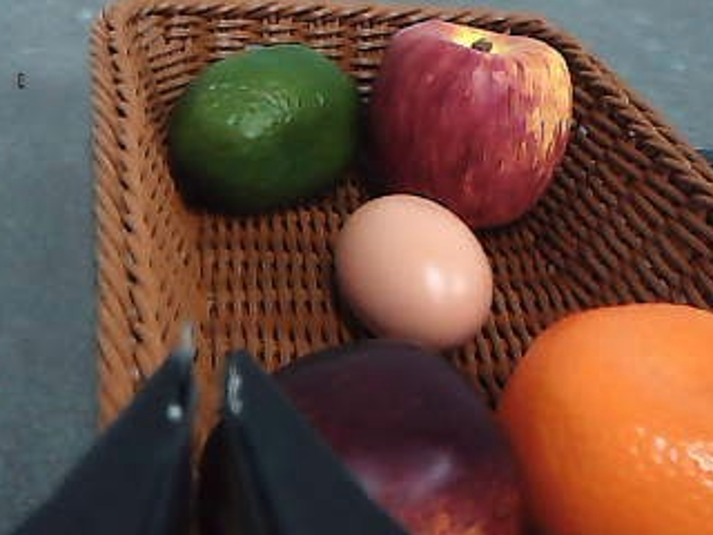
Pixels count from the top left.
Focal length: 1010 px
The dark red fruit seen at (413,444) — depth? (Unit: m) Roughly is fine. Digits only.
0.20
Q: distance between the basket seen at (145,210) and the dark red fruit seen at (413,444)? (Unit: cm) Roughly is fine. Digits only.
11
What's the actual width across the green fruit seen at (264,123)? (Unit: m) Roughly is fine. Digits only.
0.07
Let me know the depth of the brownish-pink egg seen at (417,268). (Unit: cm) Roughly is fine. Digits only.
30
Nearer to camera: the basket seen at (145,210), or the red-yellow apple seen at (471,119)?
basket
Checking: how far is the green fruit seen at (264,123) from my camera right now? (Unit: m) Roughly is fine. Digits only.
0.34
